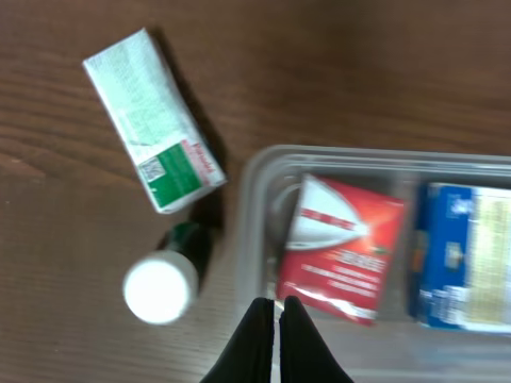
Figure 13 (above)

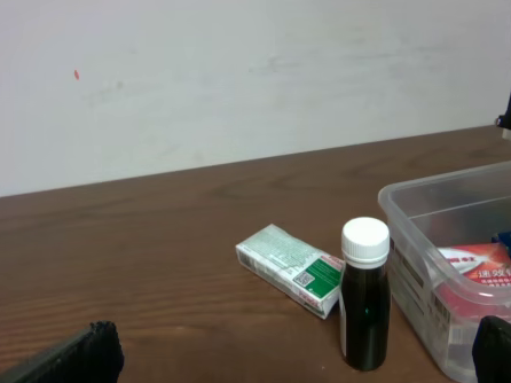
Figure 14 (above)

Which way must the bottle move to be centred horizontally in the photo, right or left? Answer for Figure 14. Left.
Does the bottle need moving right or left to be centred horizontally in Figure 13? Right.
